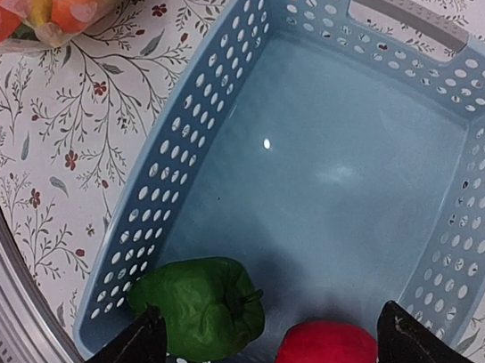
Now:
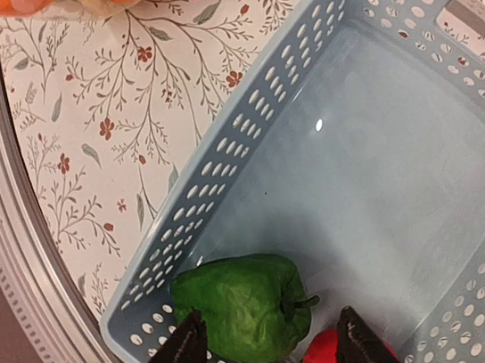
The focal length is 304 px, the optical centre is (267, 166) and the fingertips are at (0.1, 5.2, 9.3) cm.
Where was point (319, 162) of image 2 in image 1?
[265, 163]
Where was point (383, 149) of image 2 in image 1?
[325, 143]
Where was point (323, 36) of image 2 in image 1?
[250, 47]
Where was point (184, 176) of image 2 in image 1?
[132, 178]
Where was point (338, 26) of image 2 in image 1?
[265, 38]
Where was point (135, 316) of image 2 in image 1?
[108, 328]
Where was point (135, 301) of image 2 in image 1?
[105, 310]
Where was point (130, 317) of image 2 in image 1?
[104, 328]
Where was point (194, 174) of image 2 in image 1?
[141, 175]
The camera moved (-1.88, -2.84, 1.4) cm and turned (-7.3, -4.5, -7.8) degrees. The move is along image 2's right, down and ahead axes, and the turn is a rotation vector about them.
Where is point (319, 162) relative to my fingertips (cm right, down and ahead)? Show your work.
Same point in image 1: (265, 163)
Lens distortion: small
Without the rotation = (265, 163) rotated by (7.3, 4.5, 7.8) degrees = (292, 125)
Disparity in y = 125 - 162 = -37 px
Pixels from centre = 125 - 166 = -41 px
Depth = (focal length * move down - pixels from centre * move ahead) / disparity = (304 * (-2.84) - (-41) * 1.4) / (-37) = (-863.36 - (-57.4)) / (-37) = -805.96 / (-37) = 21.8 cm
Right of the camera = (x - centre x) * depth / focal length = (319 - 267) * 21.8 / 304 = 3.7 cm
Down from the camera = (y - centre y) * depth / focal length = (162 - 166) * 21.8 / 304 = -0.3 cm
From the fingertips = (right, down, depth) - fingertips = (3.7, -0.3, 21.8) - (0.1, 5.2, 9.3) = (3.6, -5.5, 12.5) cm
Between the fingers? no
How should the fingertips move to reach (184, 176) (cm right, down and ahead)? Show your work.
Same point in image 1: (132, 178)
Lens distortion: large, but it mostly cancels out here
Without the rotation = (132, 178) rotated by (7.3, 4.5, 7.8) degrees = (161, 123)
Disparity in y = 123 - 176 = -53 px
Pixels from centre = 123 - 166 = -43 px
Depth = (focal length * move down - pixels from centre * move ahead) / disparity = (304 * (-2.84) - (-43) * 1.4) / (-53) = (-863.36 - (-60.2)) / (-53) = -803.16 / (-53) = 15.2 cm
Right of the camera = (x - centre x) * depth / focal length = (184 - 267) * 15.2 / 304 = -4.1 cm
Down from the camera = (y - centre y) * depth / focal length = (176 - 166) * 15.2 / 304 = 0.5 cm
From the fingertips = (right, down, depth) - fingertips = (-4.1, 0.5, 15.2) - (0.1, 5.2, 9.3) = (-4.2, -4.7, 5.9) cm
Between the fingers? no
